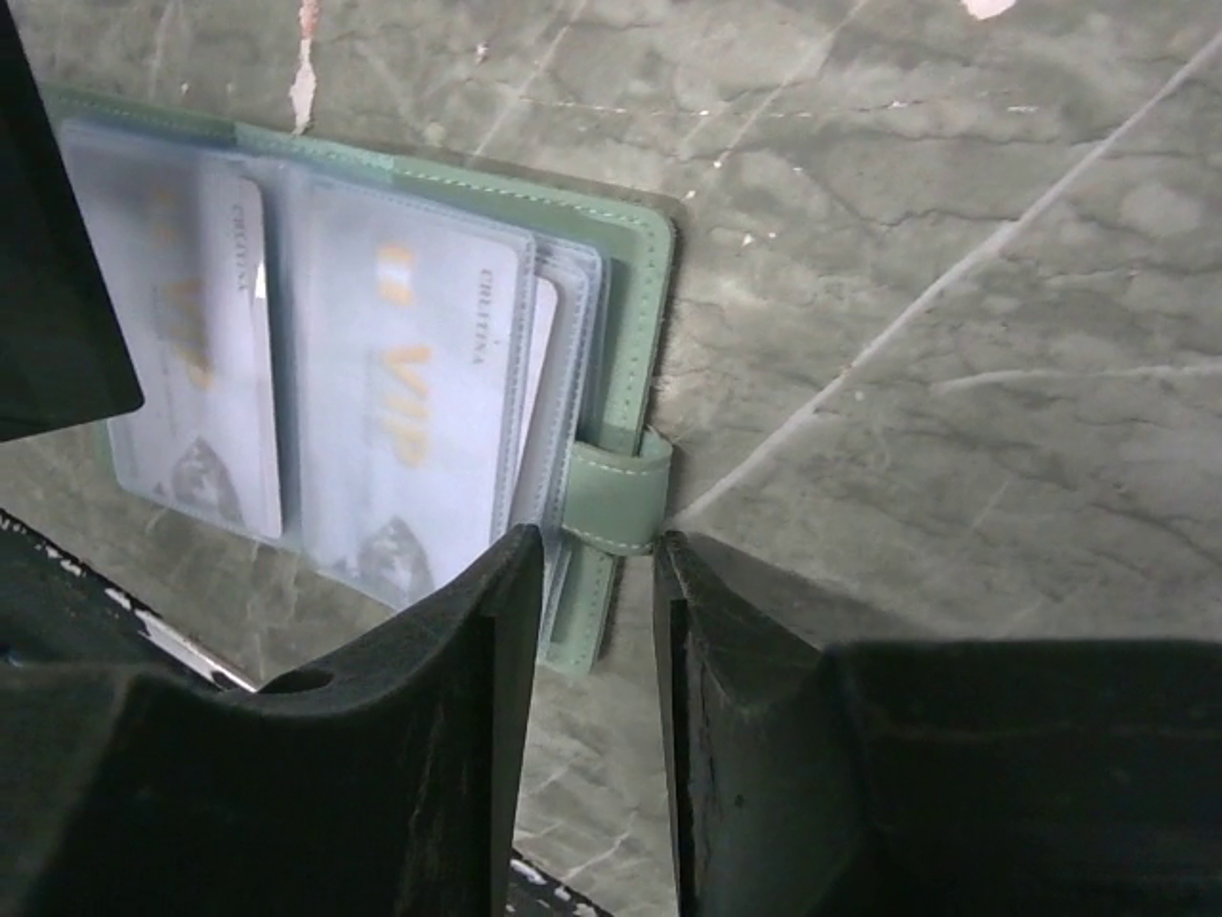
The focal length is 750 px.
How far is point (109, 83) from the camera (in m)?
0.172
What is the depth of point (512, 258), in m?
0.133
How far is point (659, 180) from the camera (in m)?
0.132
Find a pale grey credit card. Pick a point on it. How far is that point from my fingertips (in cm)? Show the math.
Where the fingertips would meet: pixel (609, 538), depth ≈ 14.9 cm
Pale grey credit card: pixel (176, 220), depth ≈ 16.2 cm
Forward = object depth − fingertip depth = 16.2 − 14.9 = 1.3 cm
Right of the fingertips ≈ -9.5 cm
Down from the fingertips ≈ -6.7 cm
Distance = √(forward² + right² + down²) = √(1.3² + (-9.5)² + (-6.7)²) = 11.7 cm
